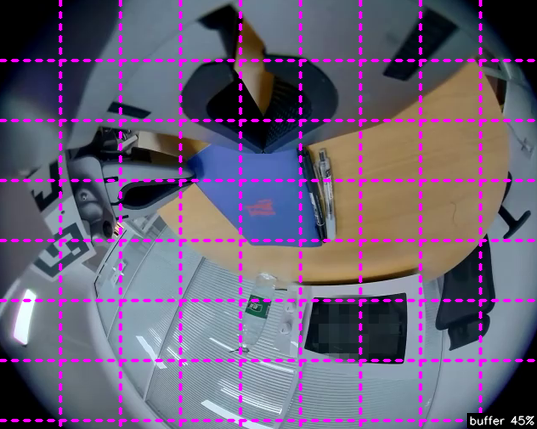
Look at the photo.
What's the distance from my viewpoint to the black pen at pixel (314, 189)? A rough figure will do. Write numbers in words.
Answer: Thirteen centimetres
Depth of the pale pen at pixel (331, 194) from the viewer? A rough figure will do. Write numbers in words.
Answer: Thirteen centimetres
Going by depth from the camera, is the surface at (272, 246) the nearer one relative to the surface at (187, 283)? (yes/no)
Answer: Yes
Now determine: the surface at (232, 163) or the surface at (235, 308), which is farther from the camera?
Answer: The surface at (235, 308)
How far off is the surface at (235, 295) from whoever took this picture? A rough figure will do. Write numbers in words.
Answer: Ninety centimetres
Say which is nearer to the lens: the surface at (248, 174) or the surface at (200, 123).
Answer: The surface at (200, 123)
